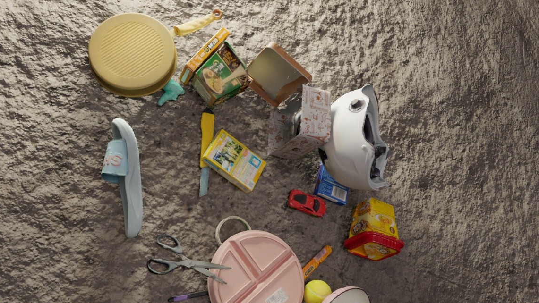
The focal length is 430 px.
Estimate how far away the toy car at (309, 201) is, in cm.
106.9
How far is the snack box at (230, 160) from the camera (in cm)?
101.5
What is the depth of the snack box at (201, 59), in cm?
104.7
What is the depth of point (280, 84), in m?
0.969
